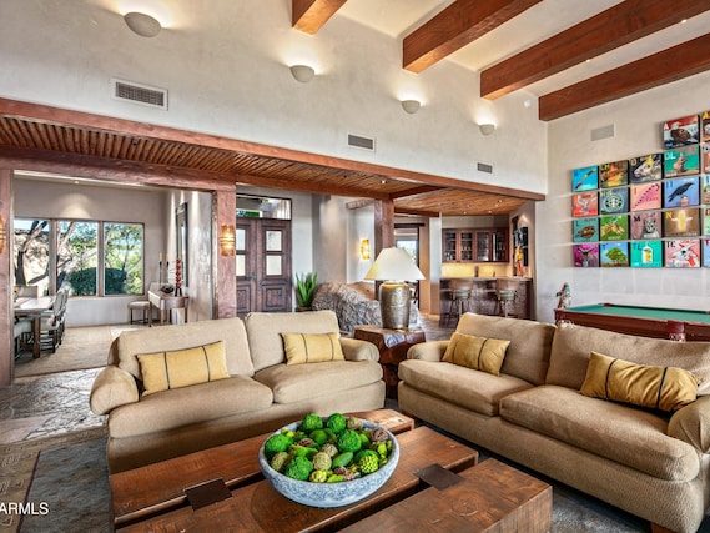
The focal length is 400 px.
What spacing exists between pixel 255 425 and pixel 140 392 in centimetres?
81

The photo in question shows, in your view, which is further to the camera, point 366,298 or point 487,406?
point 366,298

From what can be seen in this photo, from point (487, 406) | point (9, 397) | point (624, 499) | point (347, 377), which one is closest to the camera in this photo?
point (624, 499)

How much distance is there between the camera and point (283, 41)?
14.7 feet

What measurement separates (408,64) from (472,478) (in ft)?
16.6

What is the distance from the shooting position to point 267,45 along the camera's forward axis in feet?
14.4

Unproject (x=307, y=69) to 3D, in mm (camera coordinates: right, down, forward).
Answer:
(-535, -2234, 4512)

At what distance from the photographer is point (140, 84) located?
3747 mm

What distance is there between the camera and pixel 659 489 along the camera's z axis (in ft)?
5.82

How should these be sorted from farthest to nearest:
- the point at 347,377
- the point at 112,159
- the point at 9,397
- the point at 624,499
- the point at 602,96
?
the point at 602,96 → the point at 112,159 → the point at 9,397 → the point at 347,377 → the point at 624,499

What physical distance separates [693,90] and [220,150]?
640cm

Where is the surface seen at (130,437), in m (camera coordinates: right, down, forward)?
(-1.31, 1.00, 2.34)

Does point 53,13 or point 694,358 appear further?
point 53,13

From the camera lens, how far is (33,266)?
8809 millimetres

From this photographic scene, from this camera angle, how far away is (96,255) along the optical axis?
30.9ft

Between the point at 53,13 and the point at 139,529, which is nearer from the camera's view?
the point at 139,529

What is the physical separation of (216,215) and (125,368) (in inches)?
125

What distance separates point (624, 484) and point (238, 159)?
4536 mm

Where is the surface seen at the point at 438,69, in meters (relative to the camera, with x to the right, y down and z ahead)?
(1.21, -2.86, 5.76)

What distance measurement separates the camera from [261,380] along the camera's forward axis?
3049 mm

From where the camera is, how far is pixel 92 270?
30.8 feet

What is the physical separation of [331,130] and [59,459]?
4024 mm

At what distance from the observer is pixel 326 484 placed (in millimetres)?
1361
